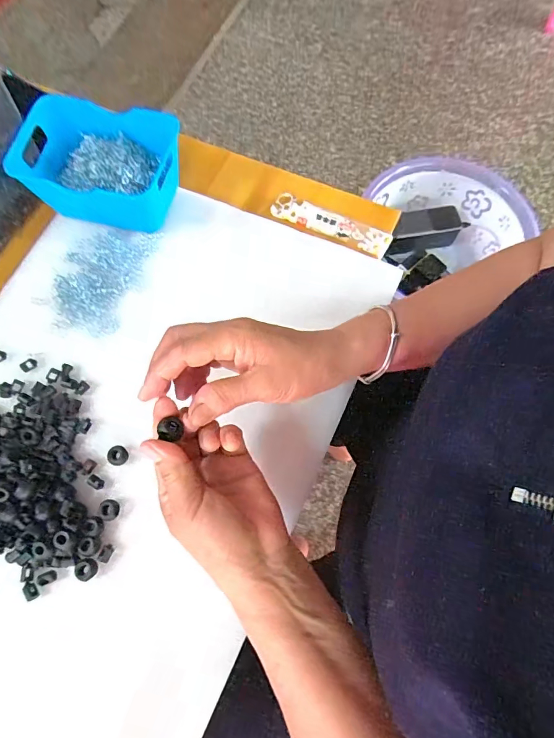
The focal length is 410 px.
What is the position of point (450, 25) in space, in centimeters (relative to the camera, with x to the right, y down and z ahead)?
(51.4, -101.0, 129.5)

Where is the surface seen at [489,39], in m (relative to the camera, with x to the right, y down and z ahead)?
(0.632, -0.974, 1.300)

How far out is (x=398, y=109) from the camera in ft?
3.94

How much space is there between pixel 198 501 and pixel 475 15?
1.69 metres

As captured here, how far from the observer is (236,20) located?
49.47 inches

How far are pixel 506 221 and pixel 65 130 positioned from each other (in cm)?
69.6

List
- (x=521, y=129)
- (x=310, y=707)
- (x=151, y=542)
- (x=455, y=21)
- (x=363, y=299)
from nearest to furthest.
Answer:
(x=310, y=707) → (x=151, y=542) → (x=363, y=299) → (x=521, y=129) → (x=455, y=21)

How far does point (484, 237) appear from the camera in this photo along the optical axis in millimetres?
778

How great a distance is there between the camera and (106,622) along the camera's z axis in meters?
0.32

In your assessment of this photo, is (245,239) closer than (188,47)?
Yes

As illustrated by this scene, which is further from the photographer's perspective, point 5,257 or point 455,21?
point 455,21

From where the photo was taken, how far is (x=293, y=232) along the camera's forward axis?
458 mm

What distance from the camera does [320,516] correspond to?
829mm

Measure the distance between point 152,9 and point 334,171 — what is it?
0.79m

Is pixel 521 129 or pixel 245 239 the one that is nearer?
pixel 245 239

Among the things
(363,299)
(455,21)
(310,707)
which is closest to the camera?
(310,707)

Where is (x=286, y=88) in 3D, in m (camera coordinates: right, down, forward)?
(0.027, -0.786, 1.218)

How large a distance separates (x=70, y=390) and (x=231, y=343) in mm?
206

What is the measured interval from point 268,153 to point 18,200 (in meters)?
0.85

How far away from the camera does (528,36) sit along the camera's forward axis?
1.31 meters

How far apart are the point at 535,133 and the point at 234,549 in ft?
4.56

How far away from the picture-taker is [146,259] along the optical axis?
1.451 feet

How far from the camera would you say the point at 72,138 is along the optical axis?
17.91 inches
